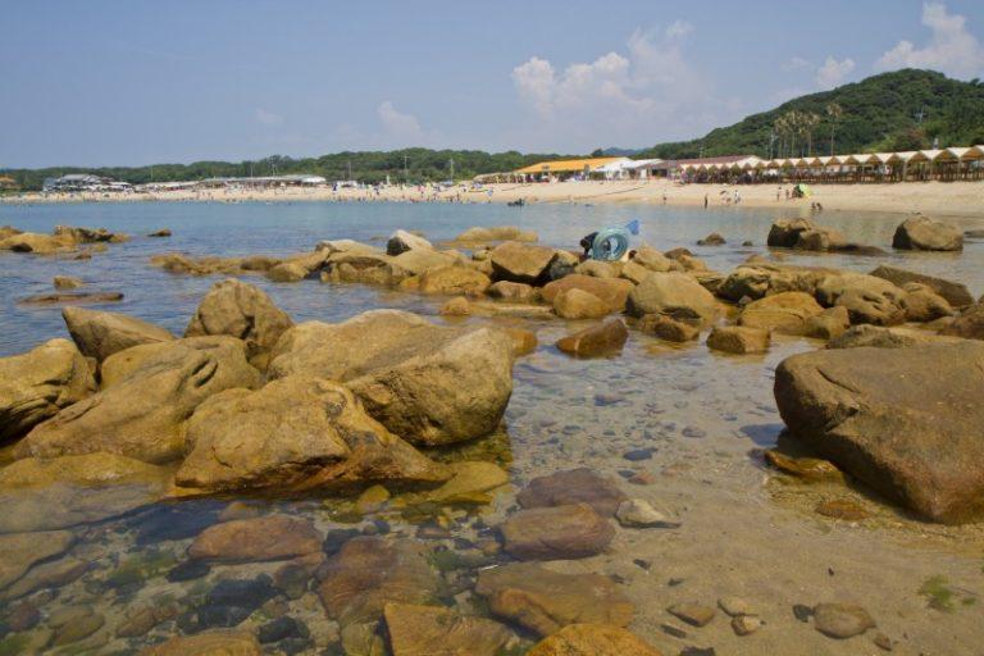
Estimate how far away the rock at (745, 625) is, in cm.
377.9
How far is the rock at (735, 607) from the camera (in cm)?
394.4
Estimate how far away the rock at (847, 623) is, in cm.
378.3
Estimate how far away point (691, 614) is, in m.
3.898
